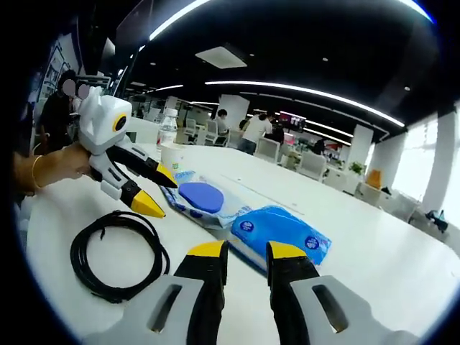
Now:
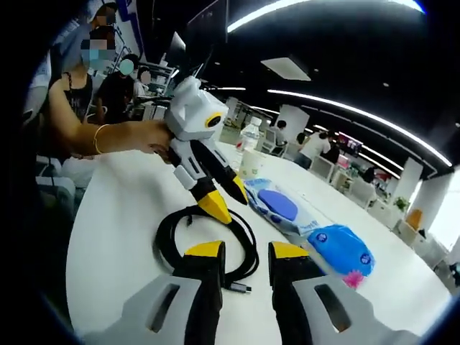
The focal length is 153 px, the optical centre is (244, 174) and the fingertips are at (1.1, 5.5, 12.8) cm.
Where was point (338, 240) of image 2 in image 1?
[270, 225]
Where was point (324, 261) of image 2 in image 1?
[255, 253]
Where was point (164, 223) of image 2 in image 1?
[75, 243]
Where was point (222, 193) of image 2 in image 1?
[149, 192]
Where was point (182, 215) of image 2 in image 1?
[92, 230]
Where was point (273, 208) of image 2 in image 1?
[193, 202]
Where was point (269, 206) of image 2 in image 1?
[190, 201]
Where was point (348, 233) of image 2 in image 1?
[281, 214]
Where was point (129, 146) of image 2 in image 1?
[60, 176]
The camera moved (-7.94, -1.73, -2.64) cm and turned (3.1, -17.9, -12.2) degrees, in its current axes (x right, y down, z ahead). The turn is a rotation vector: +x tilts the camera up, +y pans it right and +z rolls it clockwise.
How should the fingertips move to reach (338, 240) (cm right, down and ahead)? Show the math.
In image 1: (270, 225)
Lens distortion: too large to triangulate
Depth ≈ 19.6 cm
Right of the camera ≈ 15.2 cm
Down from the camera ≈ 10.6 cm
From the fingertips = (right, down, depth) − fingertips = (15.2, 10.6, 19.6) − (1.1, 5.5, 12.8) = (14.1, 5.1, 6.8) cm
Between the fingers? no
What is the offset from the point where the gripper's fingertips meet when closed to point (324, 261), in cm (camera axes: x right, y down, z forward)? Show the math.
In image 1: (255, 253)
Lens distortion: too large to triangulate
Depth ≈ 18.9 cm
Right of the camera ≈ 12.6 cm
Down from the camera ≈ 13.6 cm
From the fingertips = (right, down, depth) − fingertips = (12.6, 13.6, 18.9) − (1.1, 5.5, 12.8) = (11.5, 8.1, 6.1) cm
Between the fingers? no
